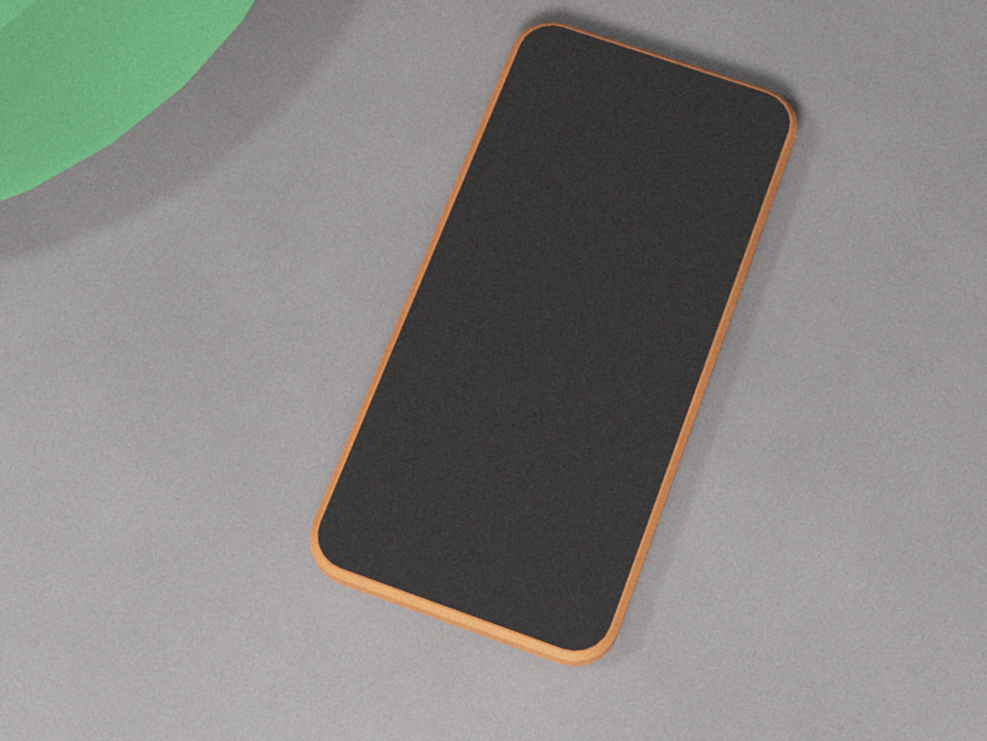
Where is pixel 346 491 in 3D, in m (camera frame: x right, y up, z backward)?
(-0.034, -0.028, -0.497)

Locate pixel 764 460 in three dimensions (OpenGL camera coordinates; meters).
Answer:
(0.065, -0.022, -0.509)

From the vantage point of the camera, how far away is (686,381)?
1.664 ft

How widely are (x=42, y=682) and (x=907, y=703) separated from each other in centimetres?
19.9

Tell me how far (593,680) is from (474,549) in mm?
41

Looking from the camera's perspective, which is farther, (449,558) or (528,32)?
(528,32)

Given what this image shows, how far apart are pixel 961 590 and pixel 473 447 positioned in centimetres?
11.9

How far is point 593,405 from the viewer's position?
0.51 meters

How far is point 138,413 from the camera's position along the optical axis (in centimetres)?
51.3

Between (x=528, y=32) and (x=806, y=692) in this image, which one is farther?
(x=528, y=32)

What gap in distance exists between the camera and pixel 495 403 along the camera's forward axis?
0.51 m

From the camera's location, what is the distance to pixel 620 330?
51.2cm

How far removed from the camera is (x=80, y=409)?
0.51 m

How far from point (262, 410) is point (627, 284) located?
0.308 feet

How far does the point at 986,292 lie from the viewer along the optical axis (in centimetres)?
52.4

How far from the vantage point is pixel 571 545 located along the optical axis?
1.616 feet
